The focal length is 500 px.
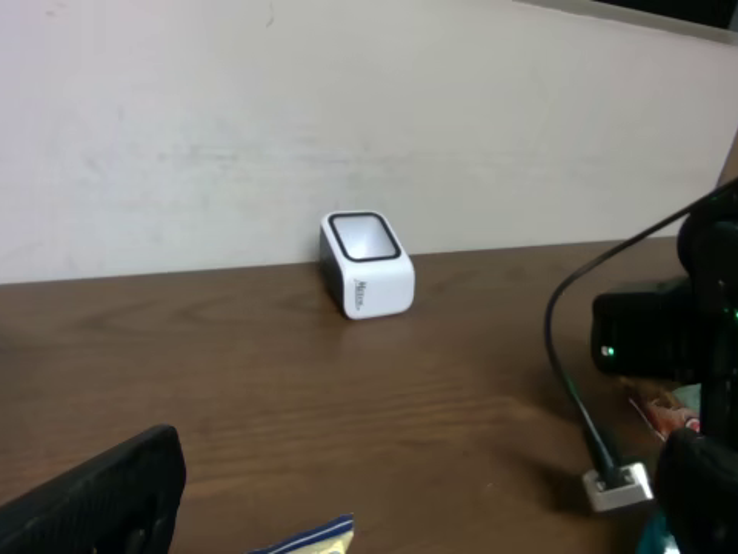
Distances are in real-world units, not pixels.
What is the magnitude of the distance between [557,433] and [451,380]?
111mm

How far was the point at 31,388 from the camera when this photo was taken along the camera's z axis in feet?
1.44

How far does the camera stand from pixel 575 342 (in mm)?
574

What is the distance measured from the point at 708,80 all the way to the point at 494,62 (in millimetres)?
454

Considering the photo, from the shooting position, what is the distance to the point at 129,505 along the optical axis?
3.32 inches

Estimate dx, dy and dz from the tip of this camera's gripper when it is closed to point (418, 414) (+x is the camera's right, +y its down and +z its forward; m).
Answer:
(0.037, 0.090, 0.351)

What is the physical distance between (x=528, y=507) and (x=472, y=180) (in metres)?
0.49

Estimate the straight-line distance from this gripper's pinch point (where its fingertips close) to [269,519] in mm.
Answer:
290

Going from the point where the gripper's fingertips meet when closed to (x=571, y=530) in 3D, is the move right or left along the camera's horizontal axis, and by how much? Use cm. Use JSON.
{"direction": "right", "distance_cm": 13.9}

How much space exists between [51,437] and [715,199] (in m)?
0.49

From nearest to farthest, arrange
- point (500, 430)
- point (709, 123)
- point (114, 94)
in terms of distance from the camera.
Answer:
point (500, 430), point (114, 94), point (709, 123)

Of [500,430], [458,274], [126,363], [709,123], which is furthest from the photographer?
[709,123]

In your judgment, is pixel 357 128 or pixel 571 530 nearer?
pixel 571 530

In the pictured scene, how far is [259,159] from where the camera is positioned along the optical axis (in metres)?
0.61

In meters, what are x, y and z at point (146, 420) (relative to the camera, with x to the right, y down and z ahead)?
(-0.176, 0.115, 0.415)

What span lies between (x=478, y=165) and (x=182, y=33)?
1.359 ft

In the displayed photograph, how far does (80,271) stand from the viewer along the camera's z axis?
60.0cm

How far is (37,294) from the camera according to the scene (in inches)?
22.24

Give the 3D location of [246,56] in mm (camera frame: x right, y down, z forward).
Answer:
(-132, -241, 559)

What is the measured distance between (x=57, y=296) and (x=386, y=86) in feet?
1.46

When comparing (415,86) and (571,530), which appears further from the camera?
(415,86)

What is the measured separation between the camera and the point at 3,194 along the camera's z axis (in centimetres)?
54.1

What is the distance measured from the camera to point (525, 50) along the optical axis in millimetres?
670

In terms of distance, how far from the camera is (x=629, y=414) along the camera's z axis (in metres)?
0.46

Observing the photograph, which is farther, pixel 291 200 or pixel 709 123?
pixel 709 123

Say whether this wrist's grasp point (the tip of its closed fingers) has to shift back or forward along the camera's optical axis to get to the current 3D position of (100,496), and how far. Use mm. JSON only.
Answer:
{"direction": "back", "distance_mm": 17}

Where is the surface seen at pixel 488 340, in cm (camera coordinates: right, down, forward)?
(13.7, 7.3, 56.2)
